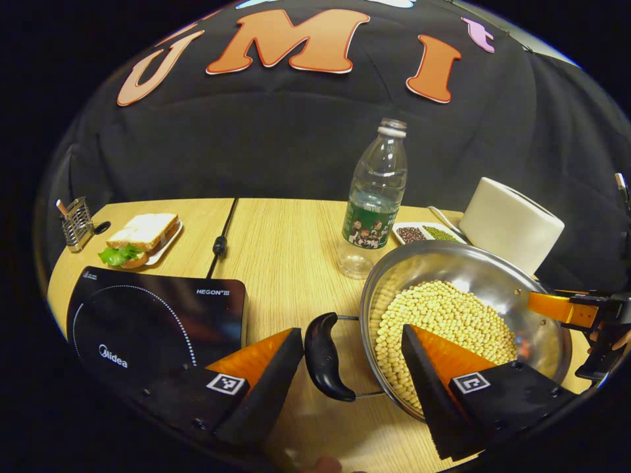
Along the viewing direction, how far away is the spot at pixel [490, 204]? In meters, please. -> About 0.31m
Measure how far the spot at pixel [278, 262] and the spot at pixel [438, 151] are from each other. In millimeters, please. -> About 532mm
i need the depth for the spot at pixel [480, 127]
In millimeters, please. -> About 402mm
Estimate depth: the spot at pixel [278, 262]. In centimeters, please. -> About 30cm
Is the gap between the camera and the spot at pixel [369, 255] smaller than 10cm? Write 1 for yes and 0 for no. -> 0
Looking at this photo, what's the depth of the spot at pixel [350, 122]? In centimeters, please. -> About 42cm
